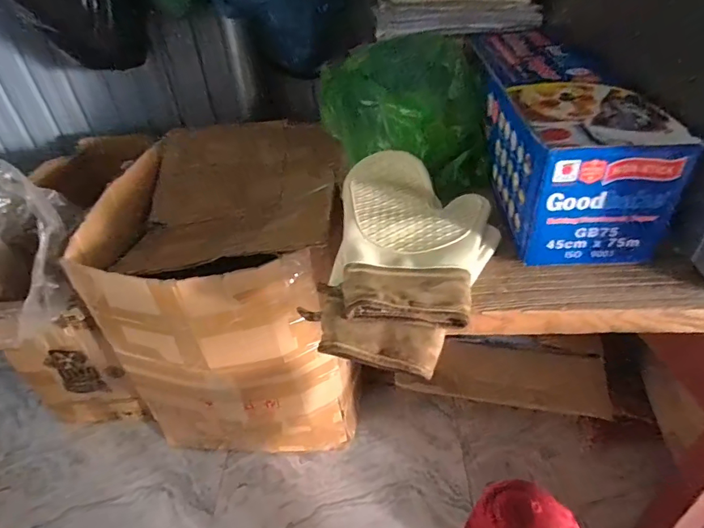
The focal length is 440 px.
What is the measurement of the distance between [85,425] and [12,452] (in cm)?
16.7

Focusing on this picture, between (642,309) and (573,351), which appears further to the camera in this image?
(573,351)

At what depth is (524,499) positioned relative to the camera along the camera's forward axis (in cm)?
48.4

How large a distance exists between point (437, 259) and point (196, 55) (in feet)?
3.086

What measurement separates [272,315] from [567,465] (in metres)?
0.713

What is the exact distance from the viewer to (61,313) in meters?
0.784

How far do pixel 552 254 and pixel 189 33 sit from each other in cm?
100.4

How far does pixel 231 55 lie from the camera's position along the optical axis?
1029 millimetres

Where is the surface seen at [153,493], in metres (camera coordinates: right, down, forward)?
(-0.413, 0.479, 0.924)

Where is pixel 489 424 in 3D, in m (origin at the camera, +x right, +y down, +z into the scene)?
(0.306, 0.358, 0.986)

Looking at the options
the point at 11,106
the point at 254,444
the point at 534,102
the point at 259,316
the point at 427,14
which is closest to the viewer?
the point at 534,102

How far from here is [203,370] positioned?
74.4 cm

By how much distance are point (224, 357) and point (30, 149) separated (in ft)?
3.454

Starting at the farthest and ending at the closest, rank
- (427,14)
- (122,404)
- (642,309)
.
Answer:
(122,404)
(427,14)
(642,309)

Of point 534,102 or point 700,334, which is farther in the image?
point 534,102

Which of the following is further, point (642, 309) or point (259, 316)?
point (259, 316)

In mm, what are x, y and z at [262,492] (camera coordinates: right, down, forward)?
(-188, 478, 927)

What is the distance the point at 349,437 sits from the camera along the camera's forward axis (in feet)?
3.168

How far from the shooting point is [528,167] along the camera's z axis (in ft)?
1.545

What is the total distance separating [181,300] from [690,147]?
0.624m

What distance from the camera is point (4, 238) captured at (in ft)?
2.692

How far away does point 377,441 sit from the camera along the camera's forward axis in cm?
98.2

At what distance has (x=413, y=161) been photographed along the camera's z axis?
62.0cm
